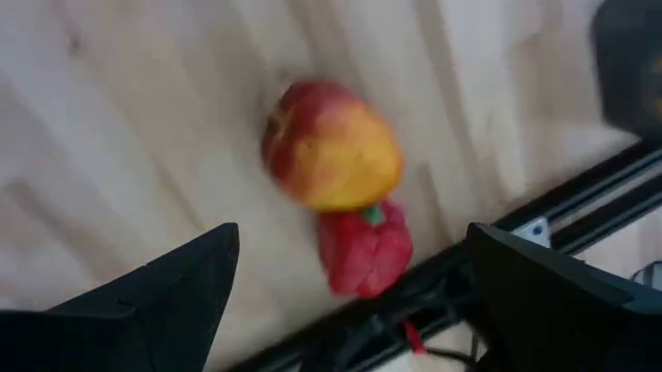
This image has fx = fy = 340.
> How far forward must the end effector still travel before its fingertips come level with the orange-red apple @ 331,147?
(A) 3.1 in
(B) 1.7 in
(A)
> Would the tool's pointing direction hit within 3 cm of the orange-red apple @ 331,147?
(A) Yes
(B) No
(A)
